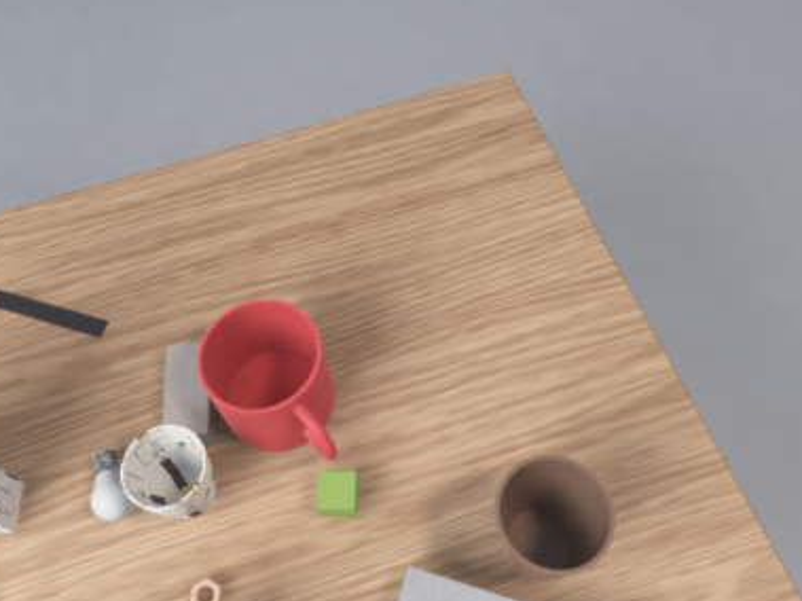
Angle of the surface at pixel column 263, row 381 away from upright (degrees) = 90
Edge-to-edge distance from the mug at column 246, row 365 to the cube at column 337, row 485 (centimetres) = 0.7
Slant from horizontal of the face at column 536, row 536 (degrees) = 0
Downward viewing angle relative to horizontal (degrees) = 61
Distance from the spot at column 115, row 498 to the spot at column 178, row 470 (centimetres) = 5.0
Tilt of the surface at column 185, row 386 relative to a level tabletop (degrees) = 0
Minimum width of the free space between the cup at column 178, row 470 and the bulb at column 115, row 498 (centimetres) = 1.6
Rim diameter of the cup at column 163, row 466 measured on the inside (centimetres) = 5.5
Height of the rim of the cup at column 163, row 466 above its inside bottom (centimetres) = 6.3
